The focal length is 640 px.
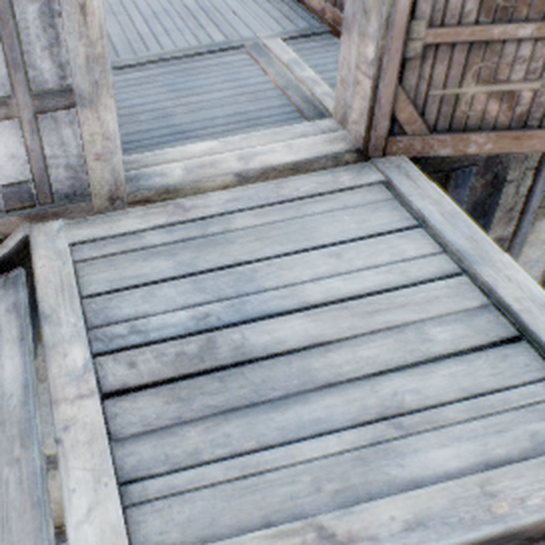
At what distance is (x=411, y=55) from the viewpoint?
2947 mm

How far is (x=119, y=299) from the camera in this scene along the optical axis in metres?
2.53

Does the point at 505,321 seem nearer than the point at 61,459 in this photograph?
No

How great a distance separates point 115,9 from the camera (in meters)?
5.08

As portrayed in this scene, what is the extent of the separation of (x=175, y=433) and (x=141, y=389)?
0.21 metres

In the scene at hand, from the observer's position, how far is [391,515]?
6.44 ft

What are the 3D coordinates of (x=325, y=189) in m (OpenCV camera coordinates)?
(0.22, -0.40, 3.11)

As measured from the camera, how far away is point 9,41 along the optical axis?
2310 mm

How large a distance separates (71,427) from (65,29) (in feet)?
4.90

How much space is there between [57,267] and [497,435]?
1.71 m

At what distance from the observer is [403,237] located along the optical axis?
2910 mm

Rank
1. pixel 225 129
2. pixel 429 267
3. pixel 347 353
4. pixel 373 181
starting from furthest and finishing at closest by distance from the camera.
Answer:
1. pixel 225 129
2. pixel 373 181
3. pixel 429 267
4. pixel 347 353

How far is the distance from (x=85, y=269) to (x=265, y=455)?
44.0 inches

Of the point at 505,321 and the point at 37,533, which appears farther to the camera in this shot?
the point at 505,321

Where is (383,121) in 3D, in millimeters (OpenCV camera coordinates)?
(497, -725, 3160)

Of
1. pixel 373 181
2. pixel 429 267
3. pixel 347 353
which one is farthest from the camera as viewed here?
pixel 373 181

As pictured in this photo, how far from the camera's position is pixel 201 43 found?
15.0 feet

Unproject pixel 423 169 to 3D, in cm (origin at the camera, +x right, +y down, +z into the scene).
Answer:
(75, -55, 355)

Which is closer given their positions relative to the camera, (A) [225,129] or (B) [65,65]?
(B) [65,65]

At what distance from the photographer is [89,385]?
2174 mm

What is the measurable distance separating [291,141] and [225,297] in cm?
113

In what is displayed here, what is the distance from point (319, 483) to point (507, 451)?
1.93 feet

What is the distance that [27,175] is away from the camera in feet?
9.05
